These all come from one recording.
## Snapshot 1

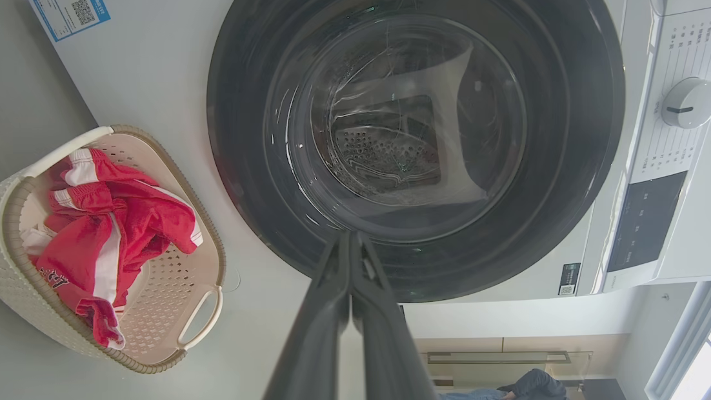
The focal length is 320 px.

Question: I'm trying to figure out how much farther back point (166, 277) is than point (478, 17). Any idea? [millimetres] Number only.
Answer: 74

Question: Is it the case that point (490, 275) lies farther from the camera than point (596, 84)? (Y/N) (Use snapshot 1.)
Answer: Y

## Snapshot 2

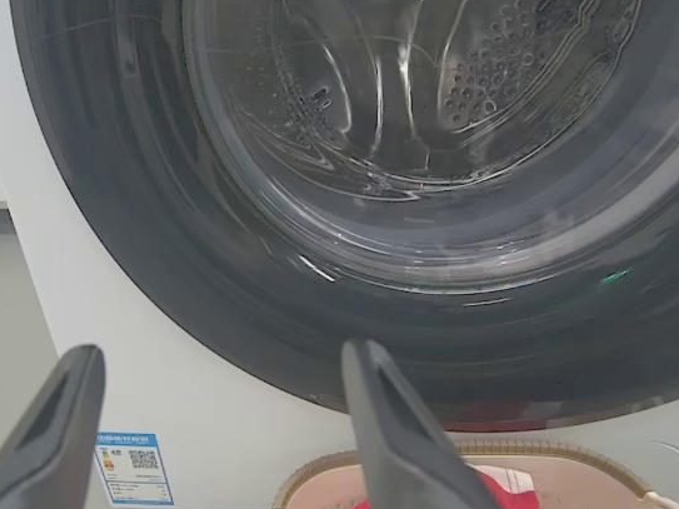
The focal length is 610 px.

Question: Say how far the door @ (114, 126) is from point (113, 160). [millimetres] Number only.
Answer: 21

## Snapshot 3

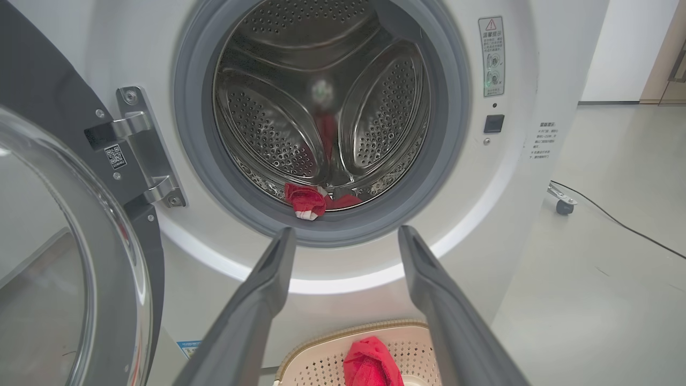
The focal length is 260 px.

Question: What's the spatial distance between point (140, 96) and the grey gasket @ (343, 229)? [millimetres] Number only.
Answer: 290

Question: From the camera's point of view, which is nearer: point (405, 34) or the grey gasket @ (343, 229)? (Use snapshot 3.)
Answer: point (405, 34)

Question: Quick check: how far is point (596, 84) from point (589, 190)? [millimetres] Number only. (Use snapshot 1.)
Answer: 115

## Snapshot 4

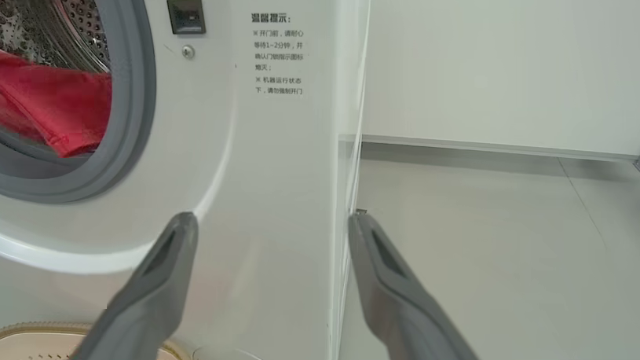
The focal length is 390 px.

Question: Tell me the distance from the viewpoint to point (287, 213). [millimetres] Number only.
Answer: 290

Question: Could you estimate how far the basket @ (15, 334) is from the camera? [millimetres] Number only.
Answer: 385

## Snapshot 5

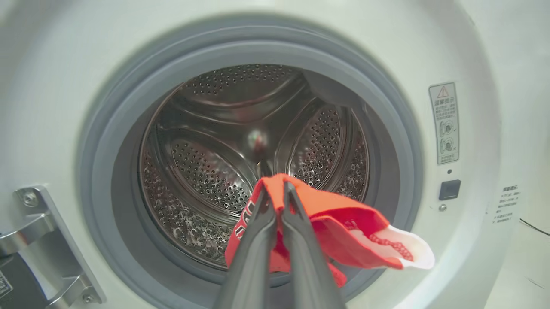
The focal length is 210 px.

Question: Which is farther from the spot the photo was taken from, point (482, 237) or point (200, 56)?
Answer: point (482, 237)

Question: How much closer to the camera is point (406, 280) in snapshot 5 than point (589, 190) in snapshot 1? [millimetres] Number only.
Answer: 97

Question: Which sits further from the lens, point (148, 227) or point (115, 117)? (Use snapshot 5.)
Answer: point (148, 227)

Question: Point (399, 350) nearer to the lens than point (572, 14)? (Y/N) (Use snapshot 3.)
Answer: N

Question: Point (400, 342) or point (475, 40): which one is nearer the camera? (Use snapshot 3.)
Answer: point (475, 40)

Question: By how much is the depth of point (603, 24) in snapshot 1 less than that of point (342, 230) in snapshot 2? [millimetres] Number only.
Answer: 137

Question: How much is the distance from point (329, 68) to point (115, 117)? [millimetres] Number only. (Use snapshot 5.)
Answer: 185

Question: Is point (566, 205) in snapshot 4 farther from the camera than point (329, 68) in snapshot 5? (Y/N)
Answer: Y

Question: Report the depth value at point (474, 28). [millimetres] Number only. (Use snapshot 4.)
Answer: 797

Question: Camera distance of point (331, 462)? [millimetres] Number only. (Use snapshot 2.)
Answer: 468

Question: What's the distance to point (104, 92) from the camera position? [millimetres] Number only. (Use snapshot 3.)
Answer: 249

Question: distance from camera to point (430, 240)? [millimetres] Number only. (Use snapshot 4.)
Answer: 769

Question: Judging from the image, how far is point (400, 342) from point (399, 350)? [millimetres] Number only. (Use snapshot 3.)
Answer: 17

